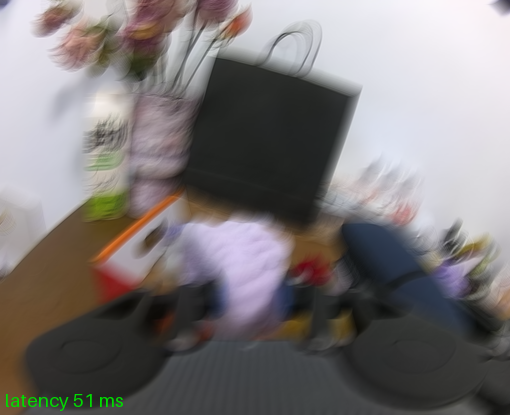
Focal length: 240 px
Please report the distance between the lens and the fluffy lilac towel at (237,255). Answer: Close to 12.4 cm.
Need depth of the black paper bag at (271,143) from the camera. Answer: Approximately 38.4 cm.
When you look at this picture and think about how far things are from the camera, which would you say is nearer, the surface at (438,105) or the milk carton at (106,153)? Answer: Pretty sure it's the milk carton at (106,153).
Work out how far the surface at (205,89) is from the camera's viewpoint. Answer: Roughly 34.9 cm.
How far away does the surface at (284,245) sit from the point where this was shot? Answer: Close to 14.5 cm.
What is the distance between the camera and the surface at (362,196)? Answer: Close to 42.3 cm.
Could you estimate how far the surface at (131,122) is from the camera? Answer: Depth: 35.6 cm.
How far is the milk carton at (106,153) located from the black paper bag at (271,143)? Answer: 28.3 cm
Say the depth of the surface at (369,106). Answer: About 45.1 cm.
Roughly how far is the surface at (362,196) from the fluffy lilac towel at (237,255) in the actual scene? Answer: It's about 37.3 cm.
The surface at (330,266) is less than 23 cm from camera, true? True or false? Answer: False.
